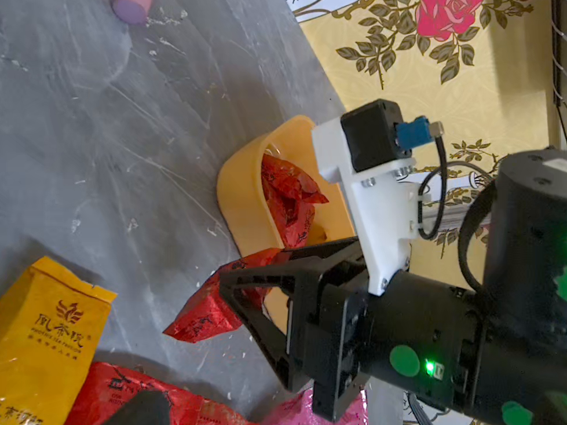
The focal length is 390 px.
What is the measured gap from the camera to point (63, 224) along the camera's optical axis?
0.943ft

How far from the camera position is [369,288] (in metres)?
0.198

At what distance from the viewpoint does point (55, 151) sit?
0.290 m

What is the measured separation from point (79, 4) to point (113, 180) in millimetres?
127

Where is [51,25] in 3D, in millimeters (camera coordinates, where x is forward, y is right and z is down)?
(297, -160, -124)

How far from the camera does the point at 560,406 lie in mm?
78

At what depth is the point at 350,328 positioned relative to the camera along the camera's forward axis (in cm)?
18.5

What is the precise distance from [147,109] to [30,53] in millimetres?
90

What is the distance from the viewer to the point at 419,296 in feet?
0.618

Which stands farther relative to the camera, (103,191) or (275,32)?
(275,32)

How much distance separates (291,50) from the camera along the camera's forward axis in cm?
58.8

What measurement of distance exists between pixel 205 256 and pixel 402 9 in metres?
0.485

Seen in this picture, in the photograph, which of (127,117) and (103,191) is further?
(127,117)

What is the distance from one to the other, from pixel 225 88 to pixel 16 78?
0.689 feet

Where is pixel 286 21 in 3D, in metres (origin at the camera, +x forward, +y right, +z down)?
(0.592, 0.009, -0.276)

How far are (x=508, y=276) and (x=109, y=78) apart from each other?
0.316 meters

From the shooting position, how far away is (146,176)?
1.136ft

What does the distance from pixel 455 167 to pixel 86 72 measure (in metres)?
0.780

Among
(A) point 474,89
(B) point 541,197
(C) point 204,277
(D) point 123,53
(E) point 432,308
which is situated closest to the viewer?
(B) point 541,197

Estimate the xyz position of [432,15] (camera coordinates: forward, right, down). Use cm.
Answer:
(59.2, 24.6, -30.3)

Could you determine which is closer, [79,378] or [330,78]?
[79,378]

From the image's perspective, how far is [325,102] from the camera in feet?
2.208

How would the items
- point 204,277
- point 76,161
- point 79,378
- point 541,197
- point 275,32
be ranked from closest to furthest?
point 541,197 < point 79,378 < point 76,161 < point 204,277 < point 275,32
